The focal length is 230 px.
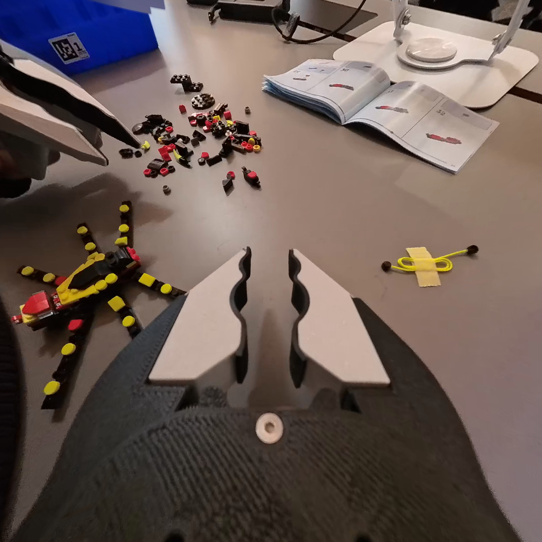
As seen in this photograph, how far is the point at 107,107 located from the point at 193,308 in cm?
39.8

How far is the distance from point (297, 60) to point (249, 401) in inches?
17.94

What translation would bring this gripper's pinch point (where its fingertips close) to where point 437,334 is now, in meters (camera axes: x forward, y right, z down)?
(0.003, 0.114, 0.058)

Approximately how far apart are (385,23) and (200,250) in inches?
19.28

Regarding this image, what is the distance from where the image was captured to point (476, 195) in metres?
0.207

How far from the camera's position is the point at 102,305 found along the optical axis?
7.24 inches

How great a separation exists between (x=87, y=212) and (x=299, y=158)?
0.228 metres

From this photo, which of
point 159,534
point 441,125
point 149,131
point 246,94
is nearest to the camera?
point 159,534

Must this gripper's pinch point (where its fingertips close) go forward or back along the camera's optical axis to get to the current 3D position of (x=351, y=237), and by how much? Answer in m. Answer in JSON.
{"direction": "forward", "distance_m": 0.044}

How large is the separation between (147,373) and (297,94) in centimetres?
33.5

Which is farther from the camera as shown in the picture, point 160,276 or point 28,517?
point 160,276

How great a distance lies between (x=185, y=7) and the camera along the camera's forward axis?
48.8cm

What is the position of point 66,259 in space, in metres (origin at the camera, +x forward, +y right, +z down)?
(0.207, -0.186, -0.011)

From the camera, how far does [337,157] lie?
244 mm

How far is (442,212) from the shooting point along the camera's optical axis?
0.201 metres

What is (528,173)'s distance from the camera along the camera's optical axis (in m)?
0.213

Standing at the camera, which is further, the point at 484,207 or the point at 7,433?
the point at 484,207

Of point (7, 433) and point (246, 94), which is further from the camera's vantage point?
point (246, 94)

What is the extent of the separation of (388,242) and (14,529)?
0.981ft

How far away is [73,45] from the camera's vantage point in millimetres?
349

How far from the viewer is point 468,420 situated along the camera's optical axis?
5.21 inches

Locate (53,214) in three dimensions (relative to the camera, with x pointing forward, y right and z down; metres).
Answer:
(0.234, -0.224, -0.059)

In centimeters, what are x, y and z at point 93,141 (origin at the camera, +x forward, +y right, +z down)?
(20.8, -16.2, -11.9)

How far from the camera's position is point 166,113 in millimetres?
306

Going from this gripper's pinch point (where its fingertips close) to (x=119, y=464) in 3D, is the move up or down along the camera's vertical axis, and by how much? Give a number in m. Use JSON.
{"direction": "down", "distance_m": 0.052}

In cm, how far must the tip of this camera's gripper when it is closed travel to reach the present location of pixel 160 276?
10.4

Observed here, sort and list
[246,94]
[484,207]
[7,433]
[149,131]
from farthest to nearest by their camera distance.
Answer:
[246,94], [149,131], [484,207], [7,433]
